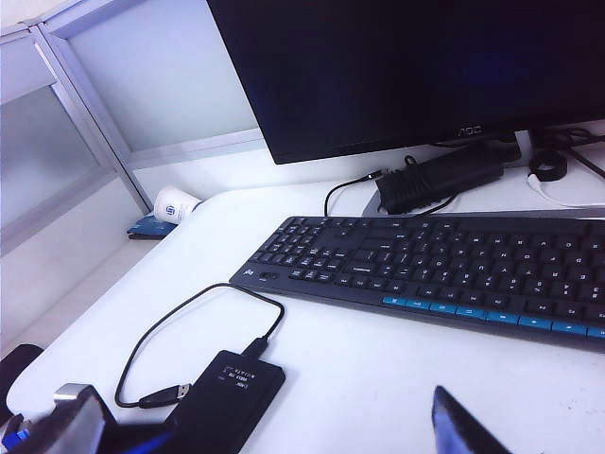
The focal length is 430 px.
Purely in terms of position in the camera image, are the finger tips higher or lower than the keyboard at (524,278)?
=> lower
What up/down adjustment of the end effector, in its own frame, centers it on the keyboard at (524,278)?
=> down 14.2 cm
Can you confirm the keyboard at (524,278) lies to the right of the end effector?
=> yes
